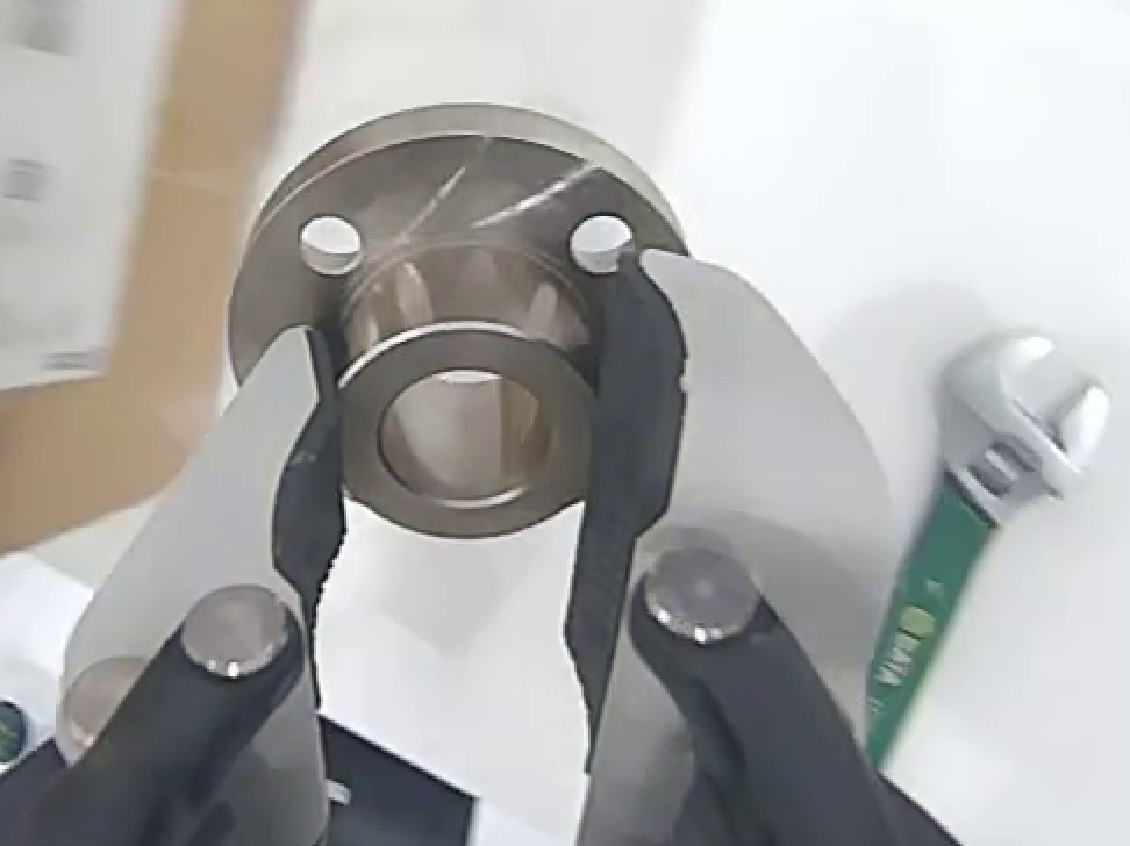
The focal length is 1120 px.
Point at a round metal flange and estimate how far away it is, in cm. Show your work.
Location: (454, 247)
Edges: (360, 500), (520, 111)
Size in the image = √((520 − 360)² + (500 − 111)²) = 421 px
True size ≈ 4.7 cm
Distance = focal length × true size ÷ size in the image = 1120 × 4.7 ÷ 421 = 12.5 cm
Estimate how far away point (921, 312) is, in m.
0.303
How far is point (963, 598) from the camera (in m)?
0.307
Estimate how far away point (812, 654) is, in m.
0.086
